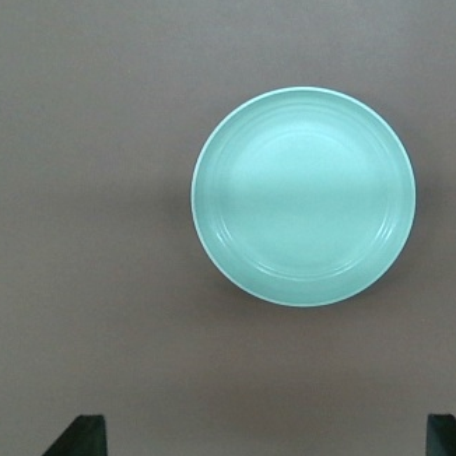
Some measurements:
Check whether the width of the green plate at (305,188) is under 0.32 m. Yes or no?
=> Yes.
